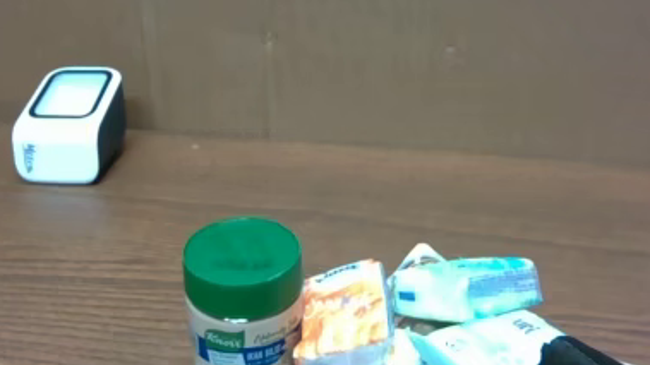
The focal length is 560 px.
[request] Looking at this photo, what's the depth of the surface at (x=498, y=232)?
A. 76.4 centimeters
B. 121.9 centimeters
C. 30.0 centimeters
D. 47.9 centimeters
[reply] D.
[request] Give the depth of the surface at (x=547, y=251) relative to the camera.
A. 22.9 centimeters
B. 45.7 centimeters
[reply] B.
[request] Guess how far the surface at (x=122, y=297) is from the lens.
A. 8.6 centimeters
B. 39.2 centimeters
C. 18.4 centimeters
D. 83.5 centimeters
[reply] B.
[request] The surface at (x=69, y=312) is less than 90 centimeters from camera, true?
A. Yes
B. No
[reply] A.
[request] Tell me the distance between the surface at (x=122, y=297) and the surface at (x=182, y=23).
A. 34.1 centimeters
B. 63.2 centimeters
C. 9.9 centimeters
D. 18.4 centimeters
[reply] A.
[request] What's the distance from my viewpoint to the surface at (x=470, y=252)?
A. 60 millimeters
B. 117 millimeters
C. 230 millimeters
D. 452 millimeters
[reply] D.
